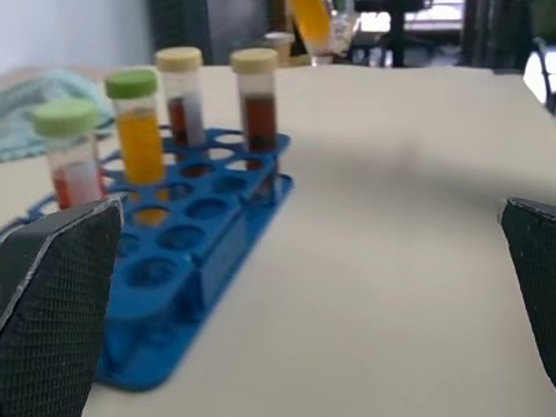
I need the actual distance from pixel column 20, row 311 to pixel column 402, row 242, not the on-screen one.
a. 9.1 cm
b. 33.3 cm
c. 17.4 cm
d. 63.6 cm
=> b. 33.3 cm
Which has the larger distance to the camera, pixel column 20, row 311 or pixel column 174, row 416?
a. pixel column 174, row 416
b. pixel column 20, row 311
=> a. pixel column 174, row 416
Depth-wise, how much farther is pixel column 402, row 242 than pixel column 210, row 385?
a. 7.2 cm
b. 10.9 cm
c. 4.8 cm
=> b. 10.9 cm
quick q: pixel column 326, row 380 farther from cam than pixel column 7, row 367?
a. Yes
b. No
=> a. Yes
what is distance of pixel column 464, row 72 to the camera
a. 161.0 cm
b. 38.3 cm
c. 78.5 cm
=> c. 78.5 cm
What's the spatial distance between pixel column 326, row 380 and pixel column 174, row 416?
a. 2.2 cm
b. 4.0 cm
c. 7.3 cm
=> c. 7.3 cm
